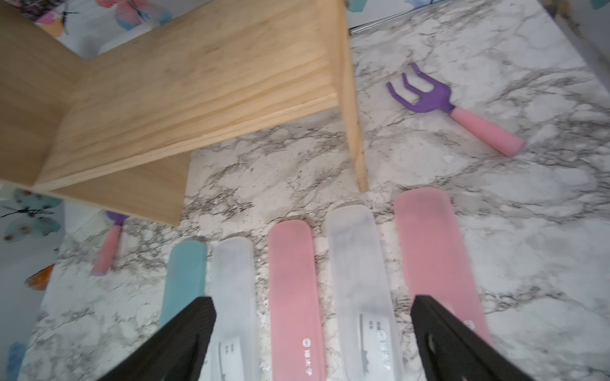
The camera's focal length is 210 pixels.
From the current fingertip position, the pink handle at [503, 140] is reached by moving 27.3 centimetres to the right, 1.1 centimetres up and 23.5 centimetres forward.
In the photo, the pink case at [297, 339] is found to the left of the gripper.
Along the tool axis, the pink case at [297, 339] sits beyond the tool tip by 12.2 centimetres.
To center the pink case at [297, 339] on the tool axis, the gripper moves 1.5 centimetres to the left and 23.0 centimetres down.
